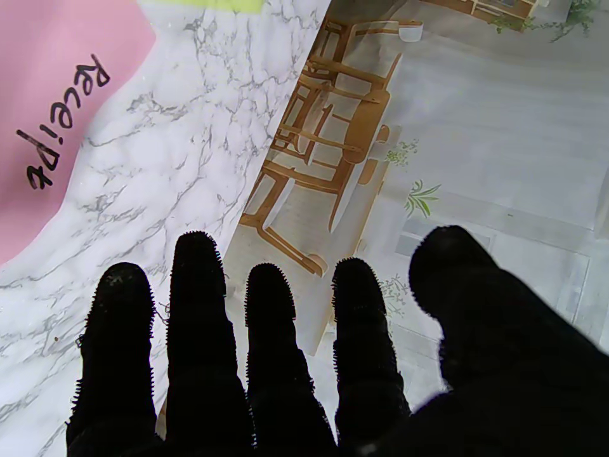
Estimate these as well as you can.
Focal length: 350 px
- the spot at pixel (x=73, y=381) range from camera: 24.3 cm
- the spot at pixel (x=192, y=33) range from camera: 22.7 cm
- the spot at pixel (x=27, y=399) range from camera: 20.3 cm
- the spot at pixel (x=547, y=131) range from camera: 67.7 cm
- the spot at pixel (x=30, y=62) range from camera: 13.3 cm
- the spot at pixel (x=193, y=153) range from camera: 29.0 cm
